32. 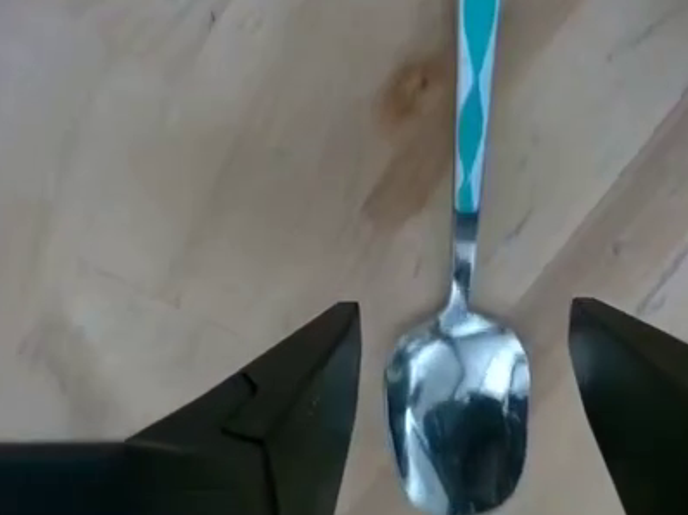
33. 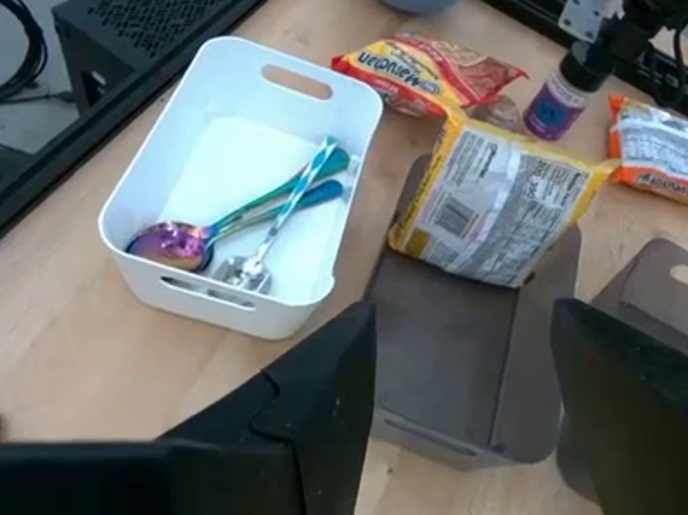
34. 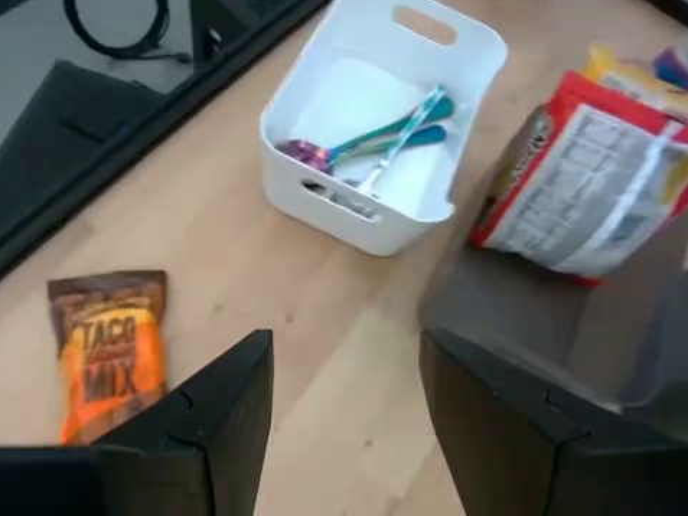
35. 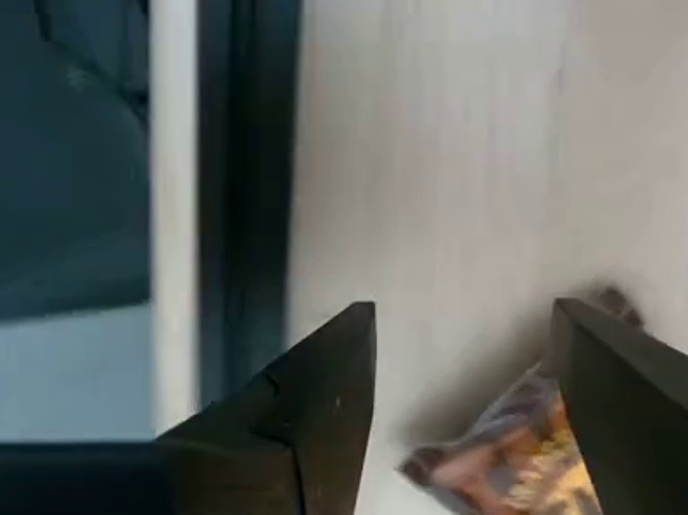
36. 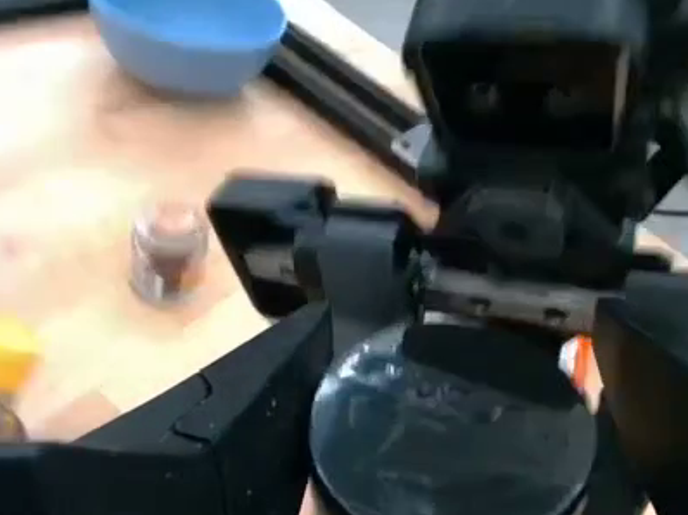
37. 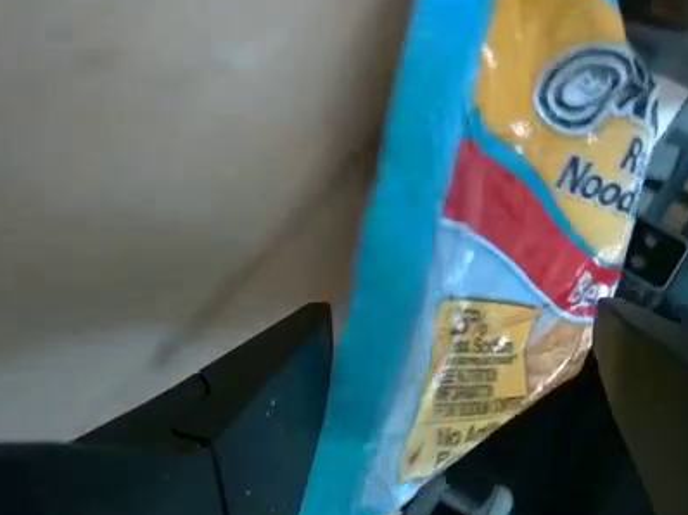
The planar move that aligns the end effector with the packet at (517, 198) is 0.5 in to the right and 0.8 in up.
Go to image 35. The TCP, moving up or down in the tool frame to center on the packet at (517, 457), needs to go 2.2 in down.
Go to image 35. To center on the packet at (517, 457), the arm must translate right.
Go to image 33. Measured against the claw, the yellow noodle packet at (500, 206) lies right.
